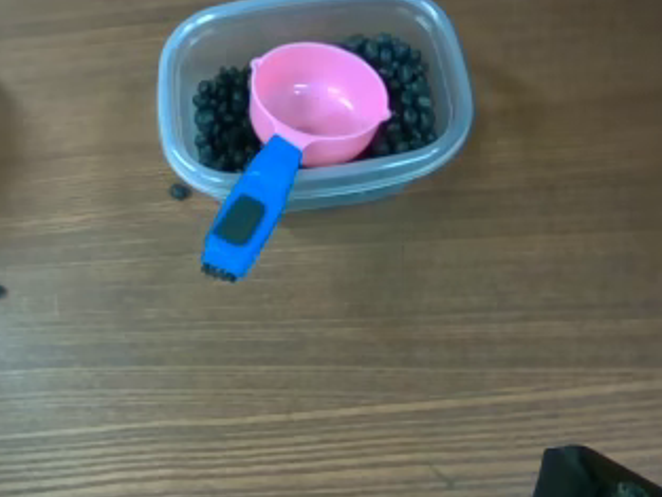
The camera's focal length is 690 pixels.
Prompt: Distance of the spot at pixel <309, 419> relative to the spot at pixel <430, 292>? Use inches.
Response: Roughly 3.9 in.

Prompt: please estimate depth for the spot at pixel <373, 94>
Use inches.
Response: It's about 15.1 in away.

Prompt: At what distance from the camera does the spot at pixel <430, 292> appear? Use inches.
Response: I'd say 15.7 in.

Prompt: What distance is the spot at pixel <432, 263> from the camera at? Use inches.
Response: I'd say 16.0 in.

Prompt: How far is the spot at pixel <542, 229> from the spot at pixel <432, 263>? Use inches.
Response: About 2.6 in, straight-line.

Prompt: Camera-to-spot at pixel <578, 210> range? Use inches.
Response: Around 16.6 in.

